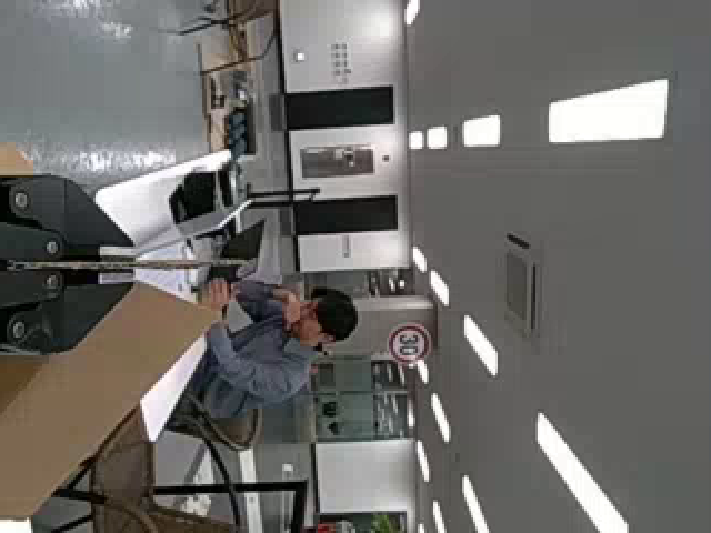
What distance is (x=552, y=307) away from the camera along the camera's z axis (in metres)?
3.703

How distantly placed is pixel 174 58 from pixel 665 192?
3267mm

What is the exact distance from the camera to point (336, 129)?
9902 millimetres

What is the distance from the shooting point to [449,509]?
7.978 meters

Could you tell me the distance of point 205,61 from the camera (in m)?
4.199

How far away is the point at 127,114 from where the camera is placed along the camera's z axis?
268.9 cm

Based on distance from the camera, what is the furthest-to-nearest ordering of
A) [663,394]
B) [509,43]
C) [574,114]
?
[509,43], [574,114], [663,394]

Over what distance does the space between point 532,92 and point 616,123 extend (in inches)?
47.11

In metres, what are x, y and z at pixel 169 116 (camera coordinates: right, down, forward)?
(-1.316, -1.065, 3.319)

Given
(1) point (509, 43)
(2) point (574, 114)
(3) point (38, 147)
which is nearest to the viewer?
(3) point (38, 147)

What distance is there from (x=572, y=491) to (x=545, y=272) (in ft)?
5.289

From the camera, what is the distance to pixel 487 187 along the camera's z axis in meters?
4.992

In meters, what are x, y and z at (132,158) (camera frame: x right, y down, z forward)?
(-1.302, -0.629, 2.718)

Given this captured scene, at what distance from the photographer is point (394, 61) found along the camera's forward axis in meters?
9.557

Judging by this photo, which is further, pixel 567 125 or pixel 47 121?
pixel 567 125

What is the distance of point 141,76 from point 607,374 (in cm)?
339.6

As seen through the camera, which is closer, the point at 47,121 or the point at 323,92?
the point at 47,121

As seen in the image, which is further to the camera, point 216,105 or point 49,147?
point 216,105

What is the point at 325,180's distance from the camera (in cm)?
1016.2

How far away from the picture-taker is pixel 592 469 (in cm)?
325.9

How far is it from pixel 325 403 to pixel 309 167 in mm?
5552

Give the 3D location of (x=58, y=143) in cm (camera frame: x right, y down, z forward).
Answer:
(-130.8, -54.5, 203.0)

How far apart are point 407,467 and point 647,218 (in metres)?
9.743
